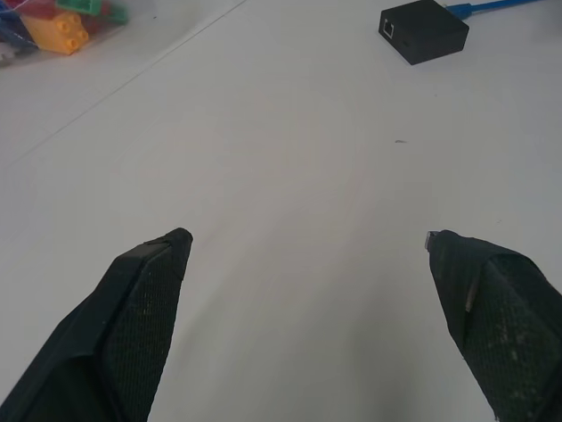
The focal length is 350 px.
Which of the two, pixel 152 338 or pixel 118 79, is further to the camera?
pixel 118 79

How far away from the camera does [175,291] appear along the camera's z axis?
8.8cm

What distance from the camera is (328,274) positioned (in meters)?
0.161

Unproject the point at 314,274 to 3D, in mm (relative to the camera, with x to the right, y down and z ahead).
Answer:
(16, 29, 164)

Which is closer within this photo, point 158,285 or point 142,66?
point 158,285

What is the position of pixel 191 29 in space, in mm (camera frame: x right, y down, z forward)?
(-88, -179, 346)

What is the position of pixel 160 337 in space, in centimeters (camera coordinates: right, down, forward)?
(-2.7, 2.8, 7.8)

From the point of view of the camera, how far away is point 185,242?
99mm

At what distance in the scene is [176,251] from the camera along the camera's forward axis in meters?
0.091

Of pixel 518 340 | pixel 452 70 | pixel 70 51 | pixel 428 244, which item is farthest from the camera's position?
pixel 70 51

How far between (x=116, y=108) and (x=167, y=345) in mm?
261

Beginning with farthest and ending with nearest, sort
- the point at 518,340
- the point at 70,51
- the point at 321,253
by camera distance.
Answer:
the point at 70,51, the point at 321,253, the point at 518,340

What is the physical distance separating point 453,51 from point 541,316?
27.0 cm

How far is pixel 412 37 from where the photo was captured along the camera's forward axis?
0.262 metres

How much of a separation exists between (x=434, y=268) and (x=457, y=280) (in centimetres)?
1.4

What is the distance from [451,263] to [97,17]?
0.419 meters

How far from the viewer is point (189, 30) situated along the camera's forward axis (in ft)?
1.133

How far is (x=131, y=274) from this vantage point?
7.0 centimetres

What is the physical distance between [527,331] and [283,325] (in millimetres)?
99

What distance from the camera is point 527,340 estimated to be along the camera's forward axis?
61 millimetres

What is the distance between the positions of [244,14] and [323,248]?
0.926ft

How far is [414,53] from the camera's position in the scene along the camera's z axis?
0.265m
